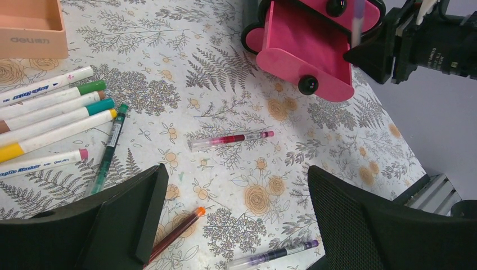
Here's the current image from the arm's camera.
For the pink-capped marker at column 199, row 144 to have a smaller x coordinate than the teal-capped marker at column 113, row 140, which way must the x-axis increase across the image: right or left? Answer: Left.
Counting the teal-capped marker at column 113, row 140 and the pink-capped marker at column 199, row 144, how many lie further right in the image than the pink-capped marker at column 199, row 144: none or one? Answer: None.
